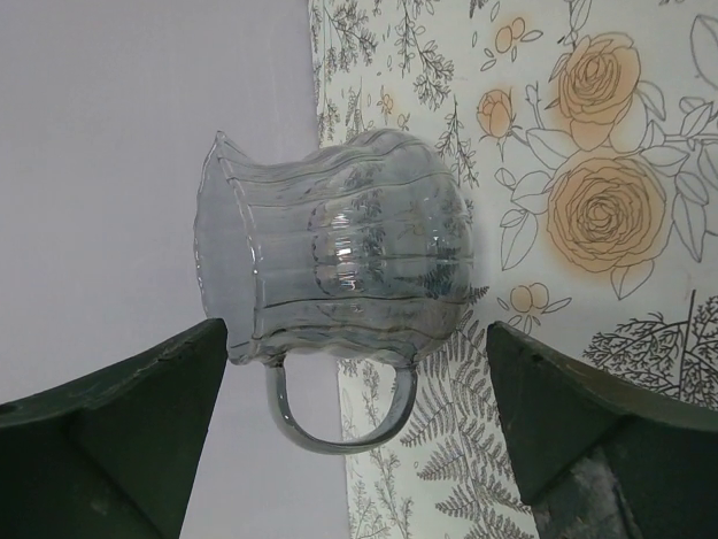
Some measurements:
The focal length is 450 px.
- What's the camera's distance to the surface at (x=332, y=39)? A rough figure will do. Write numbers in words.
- Twenty-six centimetres
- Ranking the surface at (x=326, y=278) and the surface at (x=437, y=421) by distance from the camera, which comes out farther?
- The surface at (x=437, y=421)
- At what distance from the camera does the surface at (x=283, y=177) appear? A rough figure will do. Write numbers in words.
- Seventeen centimetres
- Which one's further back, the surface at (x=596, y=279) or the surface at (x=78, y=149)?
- The surface at (x=78, y=149)
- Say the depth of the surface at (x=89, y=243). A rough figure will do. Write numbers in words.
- Twenty-three centimetres
